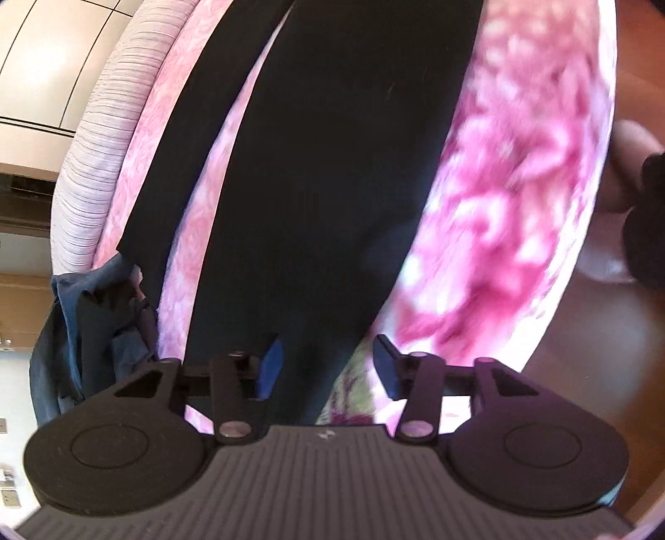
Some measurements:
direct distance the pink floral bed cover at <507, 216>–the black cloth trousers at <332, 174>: 4 inches
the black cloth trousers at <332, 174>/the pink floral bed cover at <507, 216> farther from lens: the black cloth trousers
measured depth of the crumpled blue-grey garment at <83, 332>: 11 inches
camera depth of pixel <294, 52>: 9 inches
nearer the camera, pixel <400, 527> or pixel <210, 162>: pixel <400, 527>
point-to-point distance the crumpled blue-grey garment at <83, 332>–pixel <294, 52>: 15 inches
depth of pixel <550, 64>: 4 inches
